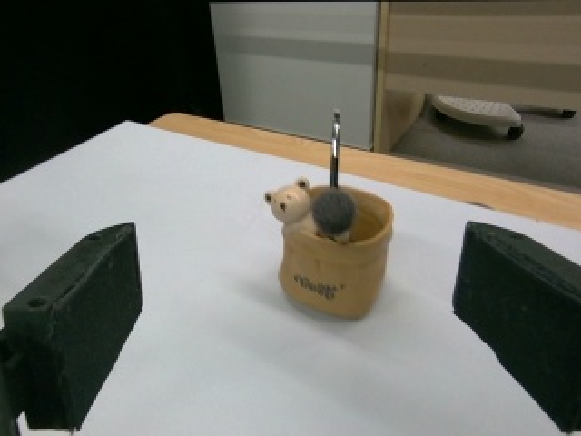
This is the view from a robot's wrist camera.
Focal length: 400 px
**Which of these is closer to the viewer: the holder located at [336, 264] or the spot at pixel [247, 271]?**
the holder located at [336, 264]

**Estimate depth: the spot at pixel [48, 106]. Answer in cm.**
125.7 cm

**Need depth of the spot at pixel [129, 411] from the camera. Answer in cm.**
25.1 cm

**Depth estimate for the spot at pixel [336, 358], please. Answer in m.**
0.276 m

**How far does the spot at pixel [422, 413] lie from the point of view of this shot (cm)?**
24.3 cm

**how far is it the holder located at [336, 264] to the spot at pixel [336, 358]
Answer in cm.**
6.7 cm

